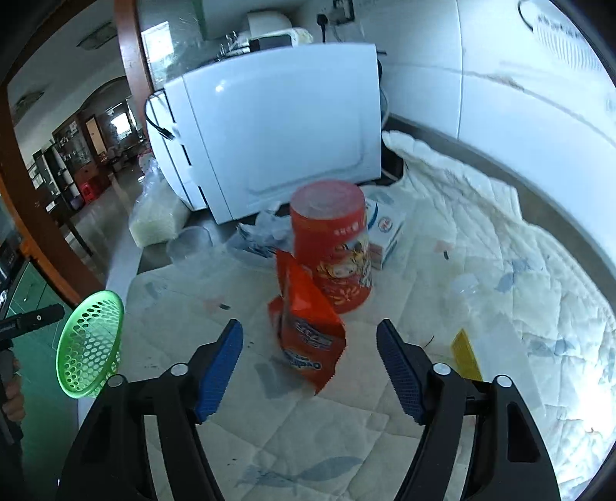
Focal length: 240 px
From where this photo was taken, how far away is the counter at pixel (347, 424)? Answer in millimetres. Answer: 157 millimeters
What depth does the camera see pixel (297, 265) at? Answer in millimetres. Answer: 189 millimeters
the depth at pixel (374, 205)? Answer in millimetres. Answer: 268 millimeters
Between pixel (184, 392) and pixel (503, 232), which is nearer the lens? Answer: Pixel (184, 392)
So how far is the counter at pixel (347, 424) from pixel (503, 232)? Answer in millimetres. Answer: 251 millimeters
Is pixel (235, 69) nearer to the point the photo was taken from than pixel (300, 78)? Reply YES or NO. Answer: YES
Measure how far pixel (184, 392) and pixel (236, 114) are from each other. Answer in millimetres. Answer: 301 millimeters
Kindly provide the distance between pixel (374, 205) and pixel (300, 78). Answer in millimetres. Answer: 193 millimeters
